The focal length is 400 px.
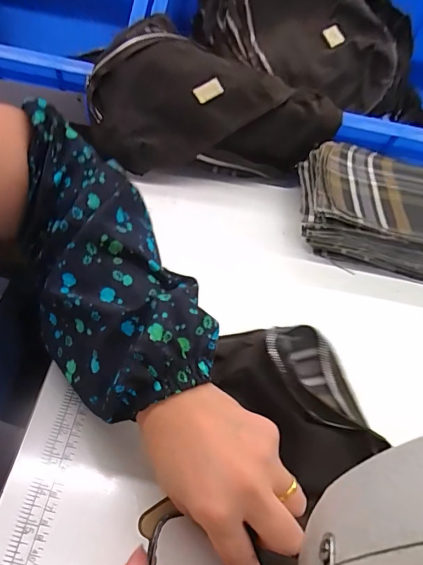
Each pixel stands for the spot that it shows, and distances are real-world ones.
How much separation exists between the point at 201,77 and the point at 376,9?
27.8 cm

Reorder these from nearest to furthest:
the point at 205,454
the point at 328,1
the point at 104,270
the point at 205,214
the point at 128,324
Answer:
the point at 205,454
the point at 128,324
the point at 104,270
the point at 205,214
the point at 328,1

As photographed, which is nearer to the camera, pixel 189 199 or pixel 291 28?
pixel 189 199

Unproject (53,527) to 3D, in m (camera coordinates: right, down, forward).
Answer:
(-0.107, 0.166, 0.232)

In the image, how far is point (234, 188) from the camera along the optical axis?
58.2 centimetres

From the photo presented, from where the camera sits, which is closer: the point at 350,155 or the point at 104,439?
the point at 104,439

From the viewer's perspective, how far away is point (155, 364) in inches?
9.62

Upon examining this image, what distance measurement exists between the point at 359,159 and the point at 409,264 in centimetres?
15.1

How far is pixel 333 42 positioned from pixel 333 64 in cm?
4.2

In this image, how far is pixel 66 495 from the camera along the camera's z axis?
25.0 centimetres

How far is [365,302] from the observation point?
49.1 centimetres

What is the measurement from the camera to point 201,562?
0.24m

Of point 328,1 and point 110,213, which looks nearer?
point 110,213

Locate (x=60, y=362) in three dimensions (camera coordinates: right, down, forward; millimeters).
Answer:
(-115, 61, 286)

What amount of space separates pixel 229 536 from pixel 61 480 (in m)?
0.13

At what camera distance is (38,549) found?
21.9 cm

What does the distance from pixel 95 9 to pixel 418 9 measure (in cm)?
52.3

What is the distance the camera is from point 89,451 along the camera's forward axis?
27.9cm

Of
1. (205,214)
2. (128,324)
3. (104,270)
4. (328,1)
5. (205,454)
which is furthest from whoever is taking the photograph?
(328,1)

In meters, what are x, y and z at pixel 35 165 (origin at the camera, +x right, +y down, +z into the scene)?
(-0.125, -0.078, 0.292)

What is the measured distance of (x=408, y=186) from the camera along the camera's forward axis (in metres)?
0.57

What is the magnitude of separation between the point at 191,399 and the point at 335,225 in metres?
0.31

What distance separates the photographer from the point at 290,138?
1.896 feet
